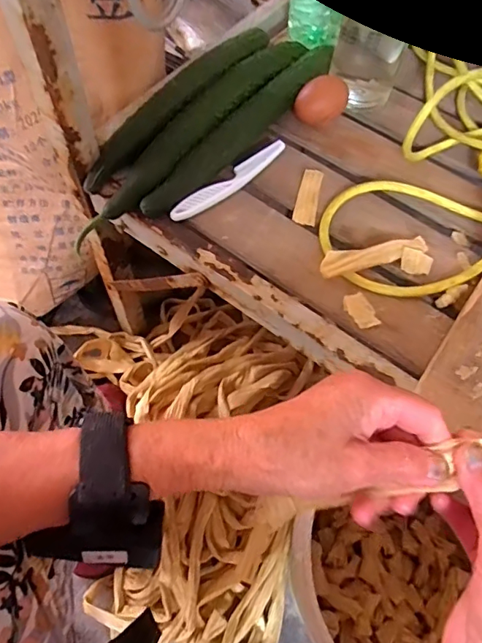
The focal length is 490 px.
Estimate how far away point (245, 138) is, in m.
0.464
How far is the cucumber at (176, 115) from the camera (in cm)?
47.3
